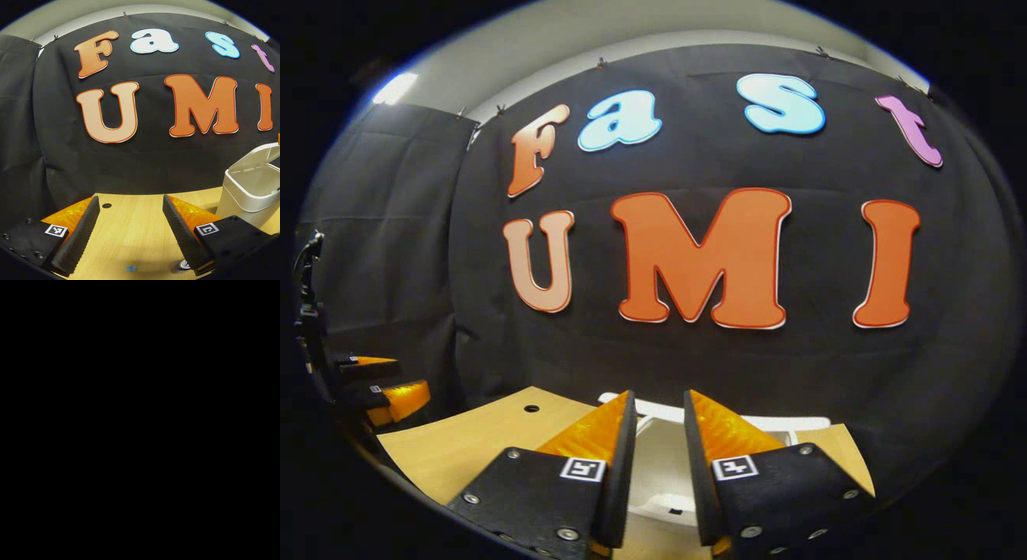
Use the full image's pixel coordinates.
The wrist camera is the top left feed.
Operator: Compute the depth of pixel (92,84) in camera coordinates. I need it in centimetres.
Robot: Around 56.3 centimetres.
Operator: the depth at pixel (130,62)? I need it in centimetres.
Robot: Around 51.4 centimetres.
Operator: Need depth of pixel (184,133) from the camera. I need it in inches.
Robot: Around 21.2 inches.
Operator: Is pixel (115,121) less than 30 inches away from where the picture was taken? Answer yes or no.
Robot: Yes.
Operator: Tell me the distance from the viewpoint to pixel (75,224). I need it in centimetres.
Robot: Around 7.2 centimetres.
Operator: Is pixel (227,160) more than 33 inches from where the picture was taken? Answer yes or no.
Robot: No.
